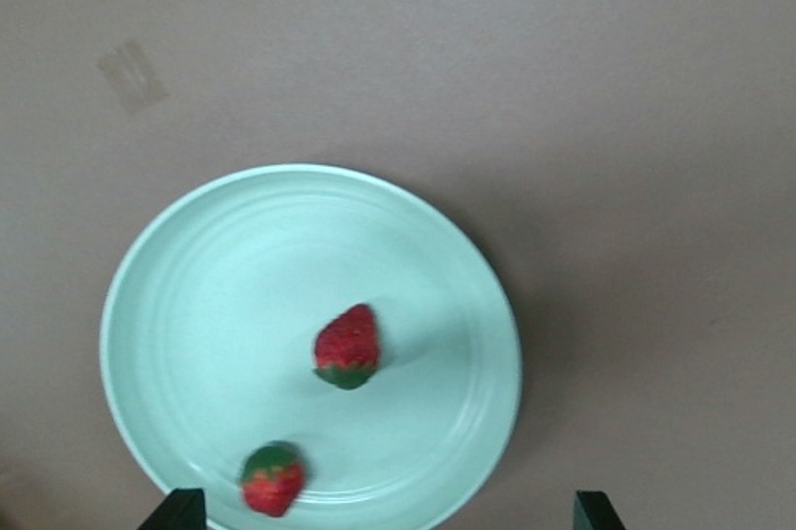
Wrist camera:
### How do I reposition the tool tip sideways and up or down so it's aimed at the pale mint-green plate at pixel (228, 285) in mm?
left by 89, up by 42

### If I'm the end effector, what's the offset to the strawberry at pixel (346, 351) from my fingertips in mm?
left by 28, up by 15, forward by 118

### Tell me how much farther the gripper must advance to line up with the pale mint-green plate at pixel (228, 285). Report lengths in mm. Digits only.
143

